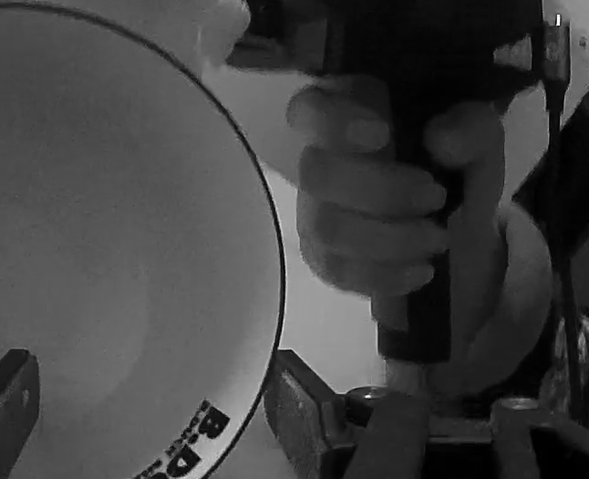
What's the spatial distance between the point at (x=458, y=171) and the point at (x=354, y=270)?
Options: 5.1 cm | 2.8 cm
5.1 cm
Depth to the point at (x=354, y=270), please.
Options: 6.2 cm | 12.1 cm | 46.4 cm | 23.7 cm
23.7 cm
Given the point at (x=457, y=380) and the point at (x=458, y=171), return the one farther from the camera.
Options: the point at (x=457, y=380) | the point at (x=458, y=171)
the point at (x=457, y=380)
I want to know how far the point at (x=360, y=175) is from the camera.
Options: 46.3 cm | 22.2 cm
22.2 cm
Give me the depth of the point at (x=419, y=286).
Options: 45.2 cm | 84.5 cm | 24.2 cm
24.2 cm
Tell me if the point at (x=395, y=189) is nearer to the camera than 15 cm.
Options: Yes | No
No
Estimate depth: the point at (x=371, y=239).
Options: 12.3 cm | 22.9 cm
22.9 cm
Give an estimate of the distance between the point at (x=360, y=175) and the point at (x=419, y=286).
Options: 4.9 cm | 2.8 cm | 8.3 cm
4.9 cm
